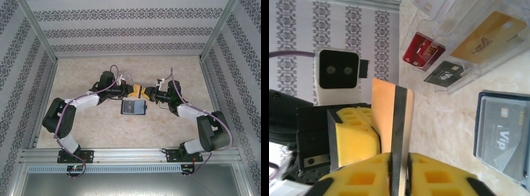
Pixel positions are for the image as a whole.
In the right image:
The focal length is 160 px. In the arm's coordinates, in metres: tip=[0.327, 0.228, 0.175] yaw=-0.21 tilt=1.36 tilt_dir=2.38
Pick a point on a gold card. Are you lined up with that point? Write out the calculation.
Gold card: at (487, 39)
Going straight down, the gripper lands at: (400, 160)
Error right in the picture ~ -0.063 m (measured in the arm's xy plane; from this camera angle, the point appears right of the landing spot)
Error up in the picture ~ 0.118 m
Picture right, in the arm's axes = (cos(yaw), sin(yaw)) = (cos(-0.21), sin(-0.21)) = (0.978, -0.208)
Picture up, in the arm's axes = (-sin(yaw), cos(yaw)) = (0.208, 0.978)
Move = error right * picture right + error up * picture up = -0.063 * (0.978, -0.208) + 0.118 * (0.208, 0.978) = (-0.037, 0.129) m
New position = tip + move = (0.327, 0.228) + (-0.037, 0.129) = (0.290, 0.357) m
Length of the move = sqrt((-0.037)**2 + 0.129**2) = 0.134 m
Lined up (within 0.02 m)? 0.134 >= 0.02, so no
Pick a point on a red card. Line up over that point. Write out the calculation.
Red card: at (423, 50)
Going straight down, the gripper lands at: (400, 160)
Error right in the picture ~ -0.165 m (measured in the arm's xy plane; from this camera angle, the point appears right of the landing spot)
Error up in the picture ~ 0.140 m
Picture right, in the arm's axes = (cos(yaw), sin(yaw)) = (cos(-0.21), sin(-0.21)) = (0.978, -0.208)
Picture up, in the arm's axes = (-sin(yaw), cos(yaw)) = (0.208, 0.978)
Move = error right * picture right + error up * picture up = -0.165 * (0.978, -0.208) + 0.140 * (0.208, 0.978) = (-0.132, 0.171) m
New position = tip + move = (0.327, 0.228) + (-0.132, 0.171) = (0.195, 0.399) m
Length of the move = sqrt((-0.132)**2 + 0.171**2) = 0.216 m
Already lined up (within 0.02 m)? 0.216 >= 0.02, so no
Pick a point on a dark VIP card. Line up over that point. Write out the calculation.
Dark VIP card: at (444, 73)
Going straight down, the gripper lands at: (400, 160)
Error right in the picture ~ -0.162 m (measured in the arm's xy plane; from this camera angle, the point appears right of the landing spot)
Error up in the picture ~ 0.099 m
Picture right, in the arm's axes = (cos(yaw), sin(yaw)) = (cos(-0.21), sin(-0.21)) = (0.978, -0.208)
Picture up, in the arm's axes = (-sin(yaw), cos(yaw)) = (0.208, 0.978)
Move = error right * picture right + error up * picture up = -0.162 * (0.978, -0.208) + 0.099 * (0.208, 0.978) = (-0.138, 0.131) m
New position = tip + move = (0.327, 0.228) + (-0.138, 0.131) = (0.189, 0.359) m
Length of the move = sqrt((-0.138)**2 + 0.131**2) = 0.190 m
Already lined up (within 0.02 m)? 0.190 >= 0.02, so no
